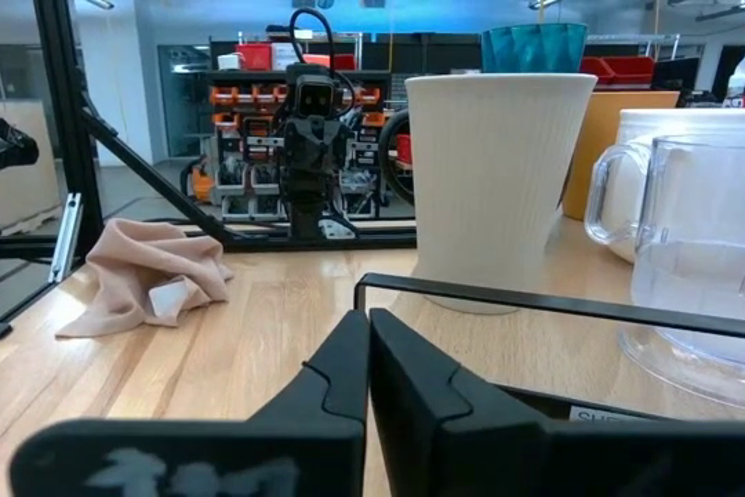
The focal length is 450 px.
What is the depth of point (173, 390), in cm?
40.3
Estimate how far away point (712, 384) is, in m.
0.153
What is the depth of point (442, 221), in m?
0.206
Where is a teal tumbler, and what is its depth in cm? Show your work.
Position in the image: (533, 47)
Opposite edges: (482, 48), (582, 48)
Size in pixels = 582 − 482 = 100 px
Real size ≈ 8.2 cm
Distance from the camera = focal length × real size ÷ size in pixels = 450 × 8.2 ÷ 100 = 36.9 cm
